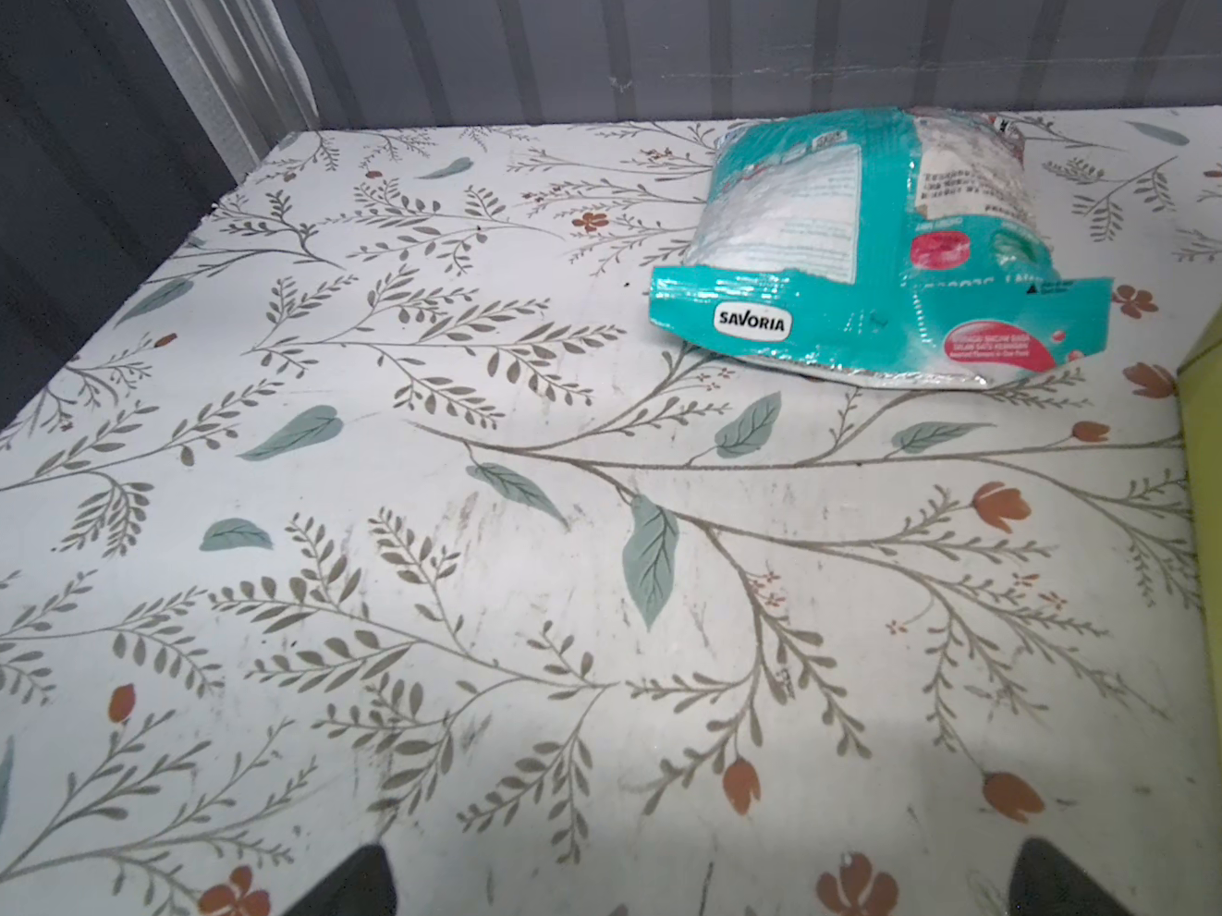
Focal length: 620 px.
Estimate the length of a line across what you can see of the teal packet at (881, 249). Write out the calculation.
True size ≈ 9.6 cm
Edges: (878, 386), (886, 109)
Size in pixels = √((886 - 878)² + (386 - 109)²) = 277 px
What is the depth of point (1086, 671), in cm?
14.6
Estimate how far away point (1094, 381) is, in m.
0.200
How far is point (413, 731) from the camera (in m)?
0.147
